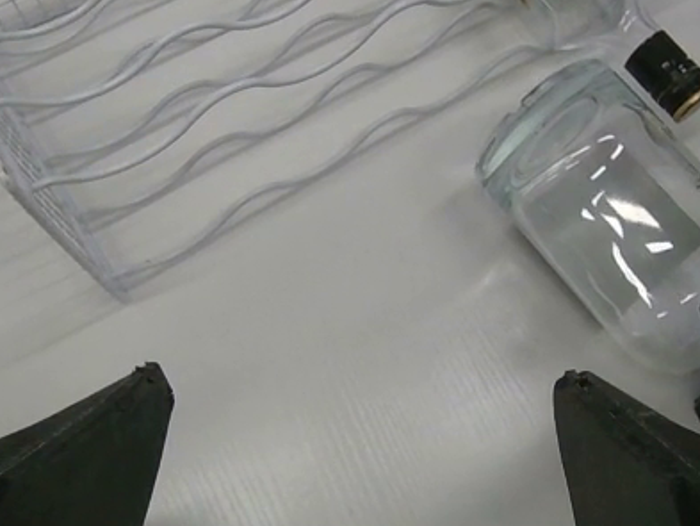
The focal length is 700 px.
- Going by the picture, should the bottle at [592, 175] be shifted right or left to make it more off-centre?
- right
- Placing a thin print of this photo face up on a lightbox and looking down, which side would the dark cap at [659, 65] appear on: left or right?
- right
